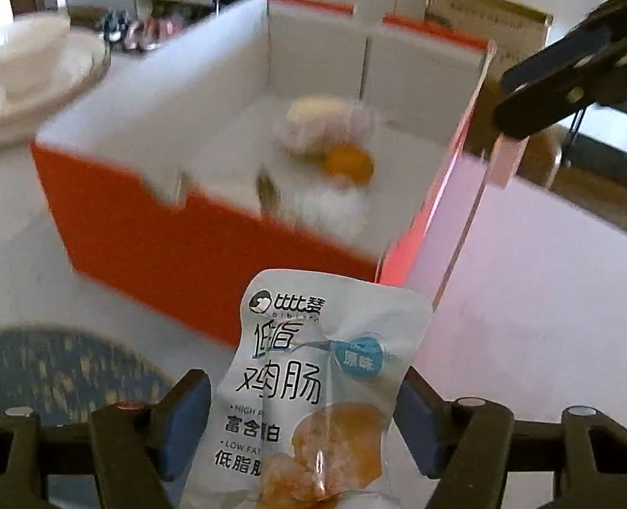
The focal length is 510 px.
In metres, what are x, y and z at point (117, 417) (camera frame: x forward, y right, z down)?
(0.096, -0.040, 0.034)

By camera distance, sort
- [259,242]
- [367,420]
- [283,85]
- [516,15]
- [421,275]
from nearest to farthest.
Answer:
1. [367,420]
2. [259,242]
3. [421,275]
4. [283,85]
5. [516,15]

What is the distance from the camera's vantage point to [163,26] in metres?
2.293

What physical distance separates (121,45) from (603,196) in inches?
90.51

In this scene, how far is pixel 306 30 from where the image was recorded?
0.432 meters

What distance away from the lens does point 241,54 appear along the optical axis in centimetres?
42.6

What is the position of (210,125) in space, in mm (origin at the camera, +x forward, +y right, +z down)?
(426, -89, -112)

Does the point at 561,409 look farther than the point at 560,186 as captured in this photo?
No

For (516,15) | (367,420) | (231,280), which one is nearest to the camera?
(367,420)

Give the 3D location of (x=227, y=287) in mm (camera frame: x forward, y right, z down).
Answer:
(251, -43, 17)

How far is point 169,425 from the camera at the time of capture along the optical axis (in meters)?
0.104

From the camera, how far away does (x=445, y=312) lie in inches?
12.63

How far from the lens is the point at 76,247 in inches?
11.76

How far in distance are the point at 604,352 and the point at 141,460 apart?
0.322m

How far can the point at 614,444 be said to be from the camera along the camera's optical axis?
3.15 inches

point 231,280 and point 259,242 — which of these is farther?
point 231,280

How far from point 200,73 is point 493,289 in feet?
0.912

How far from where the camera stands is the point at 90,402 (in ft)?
0.853

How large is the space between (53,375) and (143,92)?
7.82 inches

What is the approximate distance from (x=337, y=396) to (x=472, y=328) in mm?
203

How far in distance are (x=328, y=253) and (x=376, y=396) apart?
0.081 m

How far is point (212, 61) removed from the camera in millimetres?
392

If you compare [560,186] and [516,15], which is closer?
[516,15]
